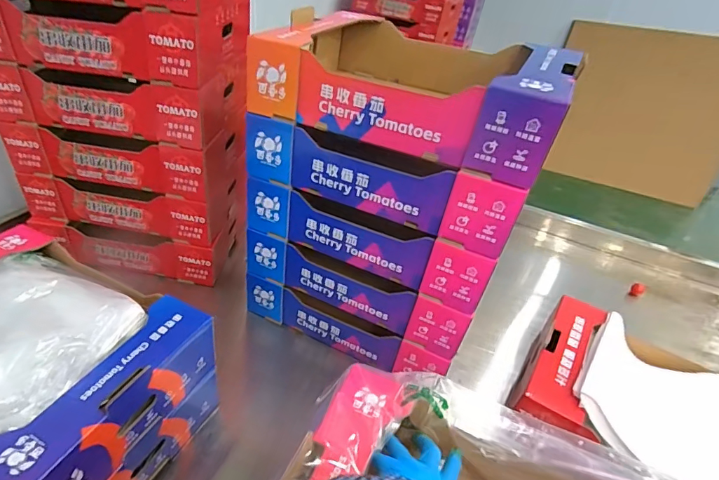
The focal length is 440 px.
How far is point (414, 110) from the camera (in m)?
0.587
